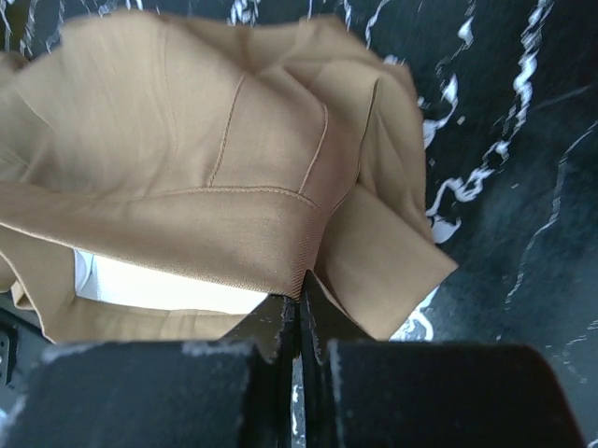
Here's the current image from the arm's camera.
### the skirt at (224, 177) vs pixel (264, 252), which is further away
the skirt at (224, 177)

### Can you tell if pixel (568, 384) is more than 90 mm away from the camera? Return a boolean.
true

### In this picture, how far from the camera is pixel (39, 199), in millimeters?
198 mm

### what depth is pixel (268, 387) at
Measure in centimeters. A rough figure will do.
5 cm

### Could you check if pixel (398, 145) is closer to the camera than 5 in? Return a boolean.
false

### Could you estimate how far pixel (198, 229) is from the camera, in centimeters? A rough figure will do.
16 cm

